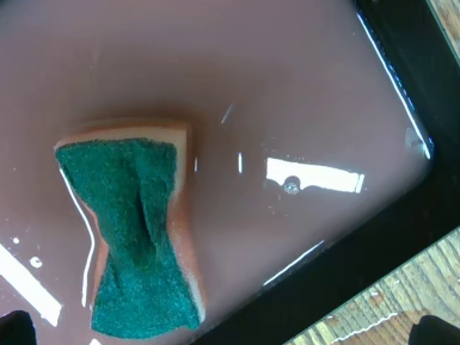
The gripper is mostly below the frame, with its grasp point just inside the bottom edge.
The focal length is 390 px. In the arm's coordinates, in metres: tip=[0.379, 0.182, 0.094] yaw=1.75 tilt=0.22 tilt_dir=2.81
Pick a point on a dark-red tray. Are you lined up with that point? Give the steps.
Dark-red tray: at (437, 87)
Spot straight below the gripper: (201, 214)
Gap right in the picture ≈ 0.094 m
Gap up in the picture ≈ 0.060 m
Picture right, in the arm's axes = (cos(yaw), sin(yaw)) = (cos(1.75), sin(1.75)) = (-0.178, 0.984)
Picture up, in the arm's axes = (-sin(yaw), cos(yaw)) = (-0.984, -0.178)
Move = gap right × picture right + gap up × picture up = 0.094 × (-0.178, 0.984) + 0.060 × (-0.984, -0.178) = (-0.076, 0.082) m
Goal = tip + move = (0.379, 0.182) + (-0.076, 0.082) = (0.303, 0.264) m
Distance to move = √((-0.076)² + 0.082²) = 0.112 m
Lined up (within 0.02 m)? 0.112 ≥ 0.02, so no
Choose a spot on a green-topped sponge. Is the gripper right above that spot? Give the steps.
Green-topped sponge: at (136, 236)
Spot straight below the gripper: (201, 214)
Gap right in the picture ≈ -0.027 m
Gap up in the picture ≈ 0.000 m
Picture right, in the arm's axes = (cos(yaw), sin(yaw)) = (cos(1.75), sin(1.75)) = (-0.178, 0.984)
Picture up, in the arm's axes = (-sin(yaw), cos(yaw)) = (-0.984, -0.178)
Move = gap right × picture right + gap up × picture up = -0.027 × (-0.178, 0.984) + 0.000 × (-0.984, -0.178) = (0.005, -0.027) m
Goal = tip + move = (0.379, 0.182) + (0.005, -0.027) = (0.384, 0.155) m
Distance to move = √(0.005² + (-0.027)²) = 0.027 m
Lined up (within 0.02 m)? 0.027 ≥ 0.02, so no
